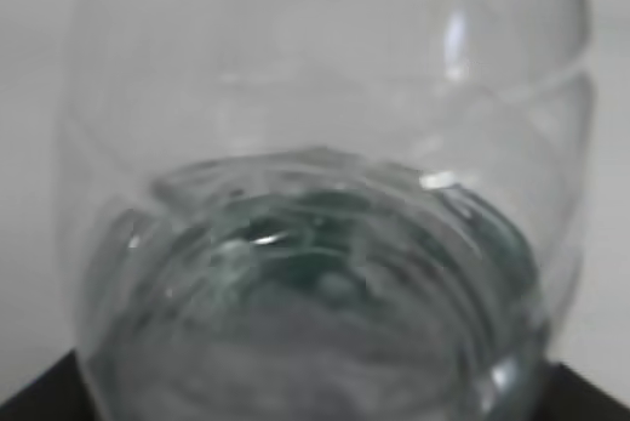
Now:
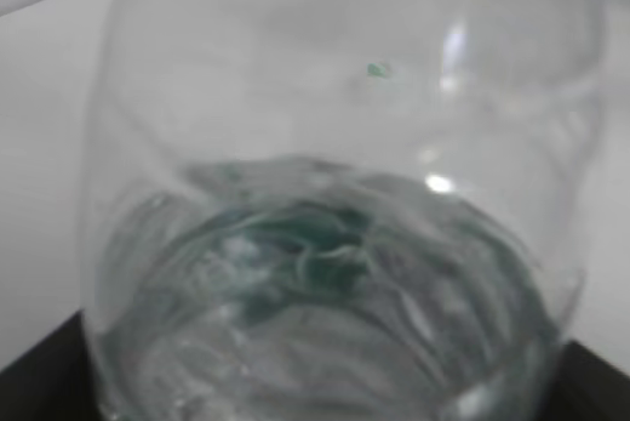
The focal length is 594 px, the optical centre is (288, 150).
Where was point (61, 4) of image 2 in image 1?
out of view
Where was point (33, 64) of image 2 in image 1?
out of view
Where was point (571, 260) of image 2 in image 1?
[372, 164]
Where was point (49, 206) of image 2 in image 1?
out of view
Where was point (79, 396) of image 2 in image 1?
on the gripper
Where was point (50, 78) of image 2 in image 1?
out of view
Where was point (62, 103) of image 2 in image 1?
out of view
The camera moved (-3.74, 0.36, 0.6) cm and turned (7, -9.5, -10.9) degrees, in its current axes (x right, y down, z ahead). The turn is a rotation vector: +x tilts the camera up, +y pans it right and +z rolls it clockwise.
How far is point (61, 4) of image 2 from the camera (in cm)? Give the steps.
Same point in image 1: out of view, so can't triangulate
Depth by eye: about 41.3 cm
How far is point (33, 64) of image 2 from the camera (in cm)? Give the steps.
Same point in image 1: out of view, so can't triangulate
Depth by eye: about 33.3 cm
